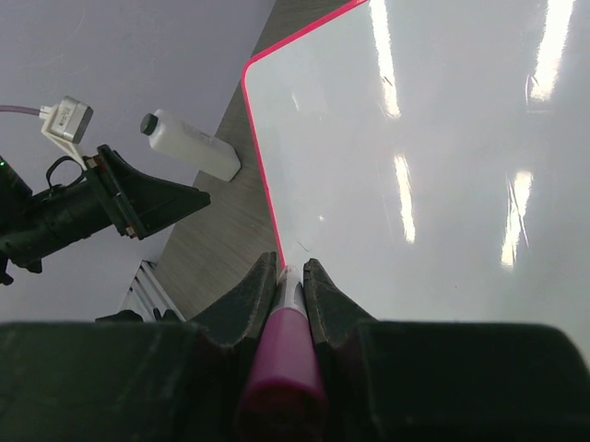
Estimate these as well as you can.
the slim marker pen at (286, 359) camera distance:
6.9 cm
the spot at pixel (102, 174) camera distance:
37.2 cm
the spot at pixel (526, 241) camera distance:
24.9 cm
